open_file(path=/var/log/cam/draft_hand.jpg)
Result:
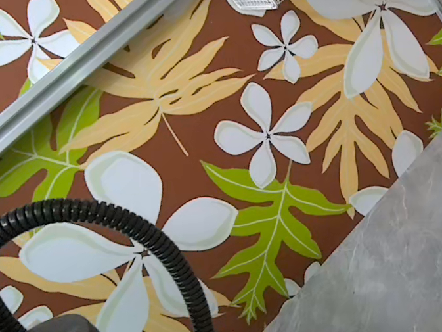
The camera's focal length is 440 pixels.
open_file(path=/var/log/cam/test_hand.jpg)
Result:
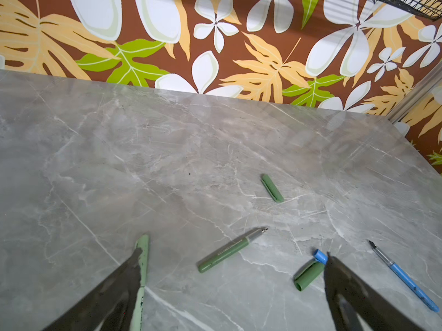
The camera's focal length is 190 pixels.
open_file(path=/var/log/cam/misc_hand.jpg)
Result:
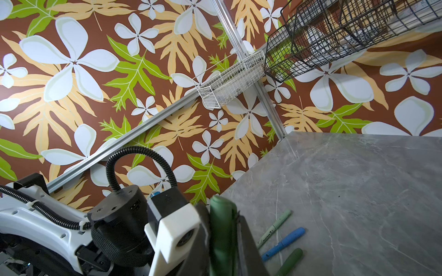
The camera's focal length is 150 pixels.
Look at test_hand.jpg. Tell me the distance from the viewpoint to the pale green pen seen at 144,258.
approx. 0.247 m
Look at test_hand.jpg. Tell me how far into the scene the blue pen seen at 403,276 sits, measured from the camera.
approx. 0.300 m
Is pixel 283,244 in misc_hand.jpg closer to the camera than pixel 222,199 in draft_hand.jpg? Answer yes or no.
yes
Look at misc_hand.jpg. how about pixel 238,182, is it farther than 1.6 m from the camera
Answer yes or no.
no
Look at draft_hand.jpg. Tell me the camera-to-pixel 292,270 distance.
approx. 0.728 m
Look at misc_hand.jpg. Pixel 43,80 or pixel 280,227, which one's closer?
pixel 280,227
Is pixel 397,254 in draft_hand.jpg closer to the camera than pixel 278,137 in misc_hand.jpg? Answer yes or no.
yes
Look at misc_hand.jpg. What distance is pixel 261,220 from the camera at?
approx. 0.450 m
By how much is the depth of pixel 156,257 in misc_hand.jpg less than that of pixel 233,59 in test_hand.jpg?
0.316 m
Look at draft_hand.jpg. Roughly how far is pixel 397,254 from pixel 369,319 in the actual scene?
approx. 0.087 m
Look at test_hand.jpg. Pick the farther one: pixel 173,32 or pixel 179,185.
pixel 173,32
